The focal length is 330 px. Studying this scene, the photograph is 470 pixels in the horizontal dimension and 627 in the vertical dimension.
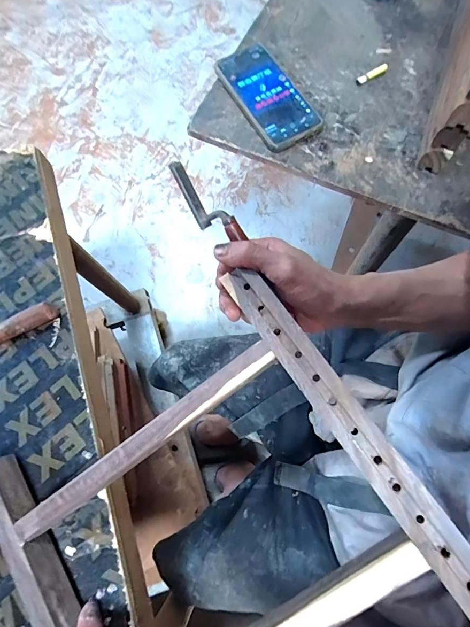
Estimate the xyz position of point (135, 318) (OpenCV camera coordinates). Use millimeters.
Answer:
(-279, 17, 935)

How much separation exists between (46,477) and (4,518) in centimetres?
4.6

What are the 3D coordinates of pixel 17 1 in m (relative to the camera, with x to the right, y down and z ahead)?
(-0.945, -1.349, 1.550)

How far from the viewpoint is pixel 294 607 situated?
9.19 inches

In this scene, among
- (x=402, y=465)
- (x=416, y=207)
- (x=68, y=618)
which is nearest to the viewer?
(x=402, y=465)

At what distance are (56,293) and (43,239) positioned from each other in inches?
3.11

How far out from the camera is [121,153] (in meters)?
1.334

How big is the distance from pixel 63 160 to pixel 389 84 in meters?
1.266

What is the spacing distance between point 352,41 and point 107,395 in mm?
831

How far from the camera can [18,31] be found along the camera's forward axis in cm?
152.4

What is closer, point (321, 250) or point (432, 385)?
point (432, 385)

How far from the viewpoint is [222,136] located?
446 mm

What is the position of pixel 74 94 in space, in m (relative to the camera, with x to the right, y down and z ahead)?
(-0.656, -0.886, 1.426)

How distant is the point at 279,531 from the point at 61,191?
4.364ft

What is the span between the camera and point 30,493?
32.7 centimetres

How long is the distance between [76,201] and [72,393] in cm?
111.8

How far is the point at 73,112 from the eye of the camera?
1397 millimetres

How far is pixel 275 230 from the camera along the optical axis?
121.9cm

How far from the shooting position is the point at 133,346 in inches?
36.42

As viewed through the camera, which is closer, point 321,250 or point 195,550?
point 195,550

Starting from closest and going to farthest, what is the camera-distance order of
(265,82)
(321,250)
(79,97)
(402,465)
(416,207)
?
(402,465), (416,207), (265,82), (321,250), (79,97)

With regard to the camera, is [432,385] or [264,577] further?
[264,577]

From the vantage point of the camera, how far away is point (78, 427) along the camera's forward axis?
1.149ft
